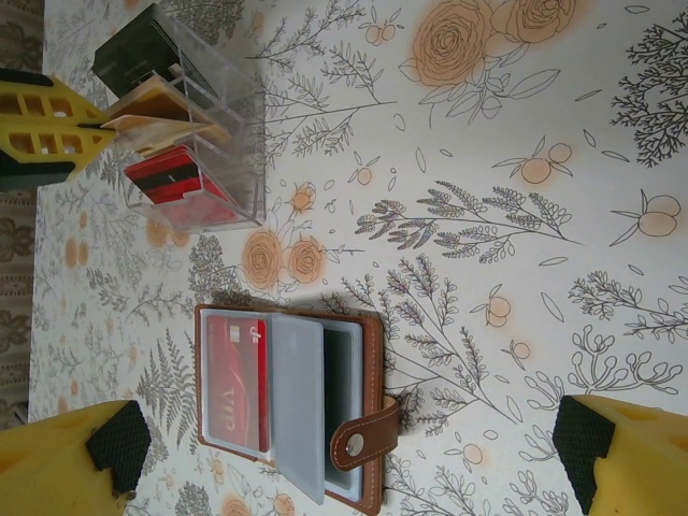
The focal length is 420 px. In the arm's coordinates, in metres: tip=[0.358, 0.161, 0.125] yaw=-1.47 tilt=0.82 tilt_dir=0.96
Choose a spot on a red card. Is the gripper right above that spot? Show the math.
Red card: at (237, 381)
Where the gripper would land: (514, 349)
Error right in the picture ≈ -0.177 m
Error up in the picture ≈ -0.033 m
Picture right, in the arm's axes = (cos(yaw), sin(yaw)) = (cos(-1.47), sin(-1.47)) = (0.101, -0.995)
Picture up, in the arm's axes = (-sin(yaw), cos(yaw)) = (0.995, 0.101)
Move = error right × picture right + error up × picture up = -0.177 × (0.101, -0.995) + (-0.033) × (0.995, 0.101) = (-0.051, 0.173) m
Target = tip + move = (0.358, 0.161) + (-0.051, 0.173) = (0.307, 0.334) m
Length of the move = √((-0.051)² + 0.173²) = 0.180 m
Lined up (within 0.02 m)? 0.180 ≥ 0.02, so no
